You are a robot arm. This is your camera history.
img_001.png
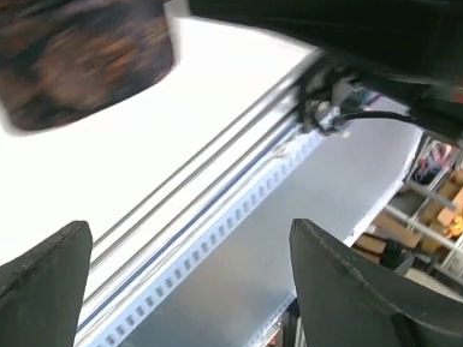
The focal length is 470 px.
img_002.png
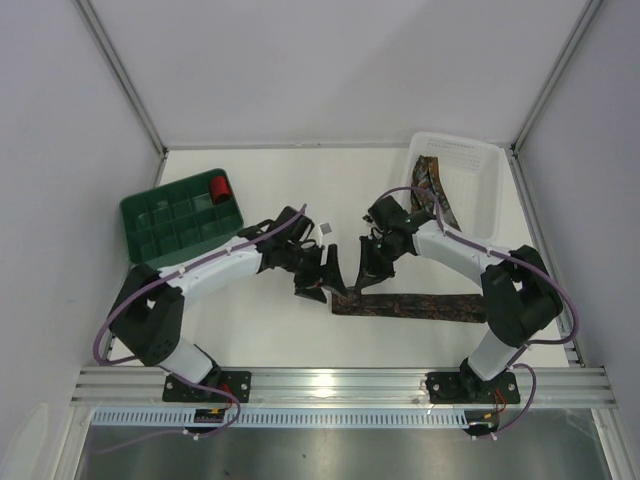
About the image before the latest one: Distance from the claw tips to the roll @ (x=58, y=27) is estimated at 8cm.
